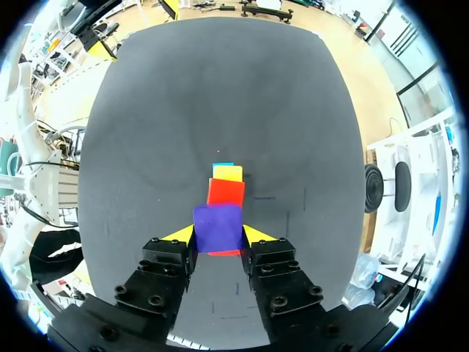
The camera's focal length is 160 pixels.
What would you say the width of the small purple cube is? Looks like 0.034 m.
